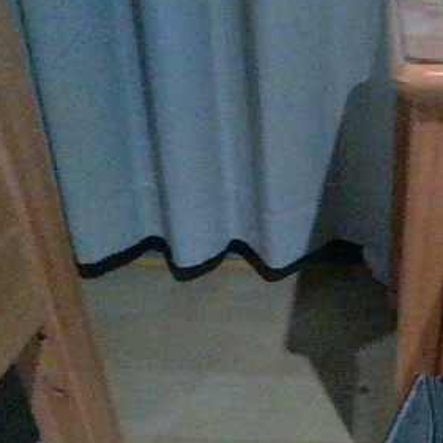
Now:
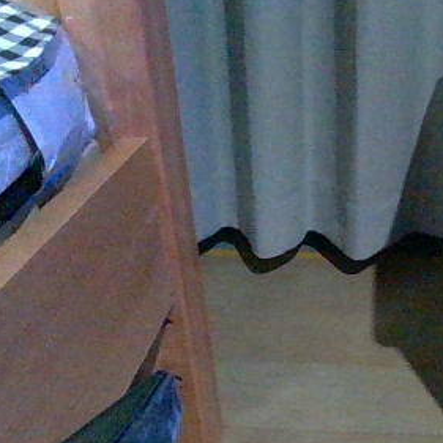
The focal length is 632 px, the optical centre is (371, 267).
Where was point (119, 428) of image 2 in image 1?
on the gripper
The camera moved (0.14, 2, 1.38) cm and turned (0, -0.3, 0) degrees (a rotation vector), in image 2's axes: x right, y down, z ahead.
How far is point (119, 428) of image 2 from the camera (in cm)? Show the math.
In image 1: it moves with the camera, so can't triangulate
Depth ≈ 8.3 cm
